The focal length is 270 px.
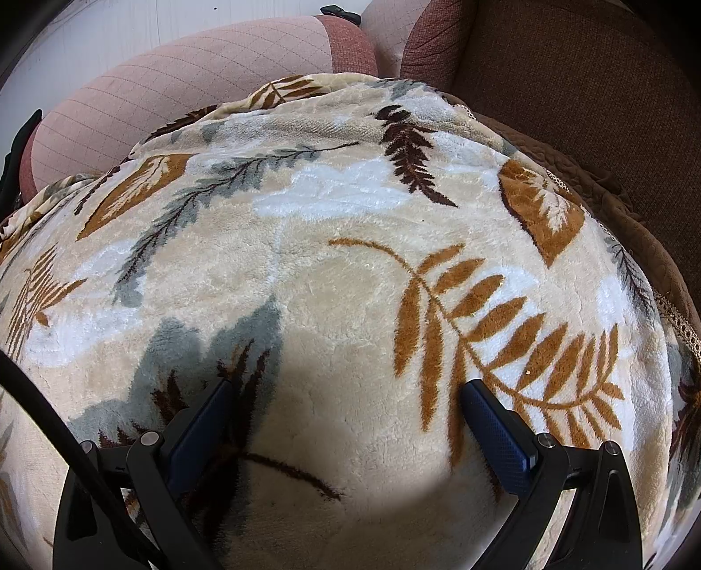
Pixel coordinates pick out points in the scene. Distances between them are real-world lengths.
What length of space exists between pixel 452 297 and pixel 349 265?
53 mm

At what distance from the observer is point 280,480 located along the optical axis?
77 millimetres

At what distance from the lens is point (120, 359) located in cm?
10.4

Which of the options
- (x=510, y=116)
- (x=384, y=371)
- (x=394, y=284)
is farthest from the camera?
(x=510, y=116)

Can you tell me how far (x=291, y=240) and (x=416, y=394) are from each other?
0.098 m

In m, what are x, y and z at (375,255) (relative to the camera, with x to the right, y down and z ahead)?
(0.012, -0.014, 0.130)

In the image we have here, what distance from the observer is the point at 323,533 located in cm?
6.4

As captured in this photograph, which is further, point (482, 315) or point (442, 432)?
point (482, 315)

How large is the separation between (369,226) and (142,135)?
46.0 cm

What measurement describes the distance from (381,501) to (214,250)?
0.154m

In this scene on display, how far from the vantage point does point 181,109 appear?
0.315 meters

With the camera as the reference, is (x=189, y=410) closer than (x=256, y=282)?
Yes

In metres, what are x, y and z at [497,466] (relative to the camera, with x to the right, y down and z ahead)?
(0.049, 0.059, 0.065)

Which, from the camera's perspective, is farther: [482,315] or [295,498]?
[482,315]

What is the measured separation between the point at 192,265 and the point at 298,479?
0.422ft

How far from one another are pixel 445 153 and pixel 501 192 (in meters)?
0.067

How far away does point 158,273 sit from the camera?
0.141m

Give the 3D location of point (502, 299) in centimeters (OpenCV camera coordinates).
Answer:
(8.4, 0.7, 13.3)

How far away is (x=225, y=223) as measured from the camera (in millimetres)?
162

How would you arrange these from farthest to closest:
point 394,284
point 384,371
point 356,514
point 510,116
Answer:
point 510,116, point 394,284, point 384,371, point 356,514

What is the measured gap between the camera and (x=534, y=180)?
21.7 cm

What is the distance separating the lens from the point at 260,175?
0.646ft

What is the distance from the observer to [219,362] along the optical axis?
107 millimetres
